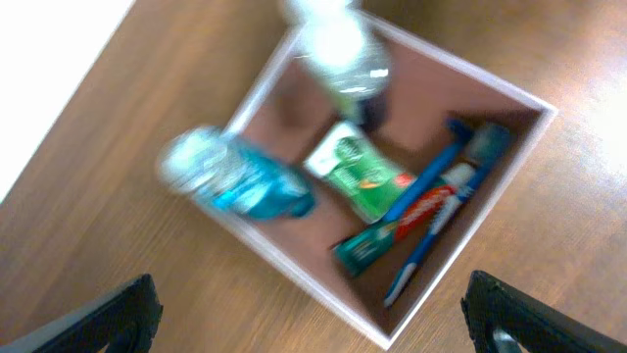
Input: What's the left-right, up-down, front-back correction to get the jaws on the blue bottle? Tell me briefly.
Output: The fingertips need to go 2in to the left, 0in up and 3in forward.
